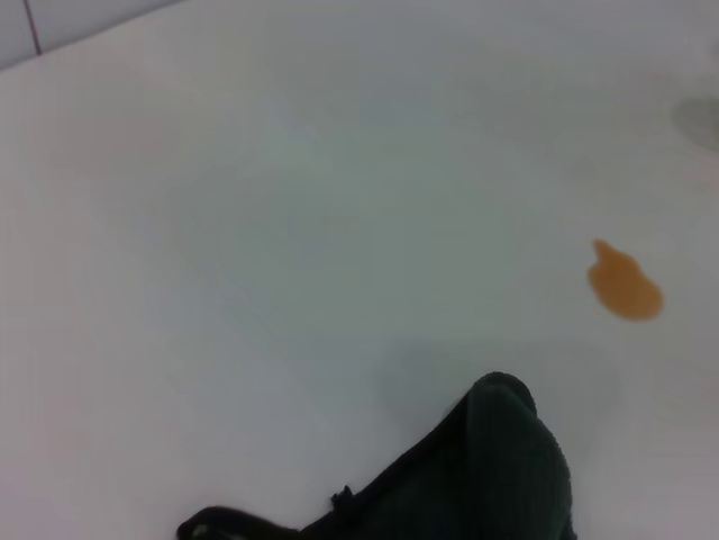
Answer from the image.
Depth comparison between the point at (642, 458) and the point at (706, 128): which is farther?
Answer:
the point at (706, 128)
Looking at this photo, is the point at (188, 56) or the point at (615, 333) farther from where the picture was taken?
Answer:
the point at (188, 56)
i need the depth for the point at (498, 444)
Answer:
0.252 m
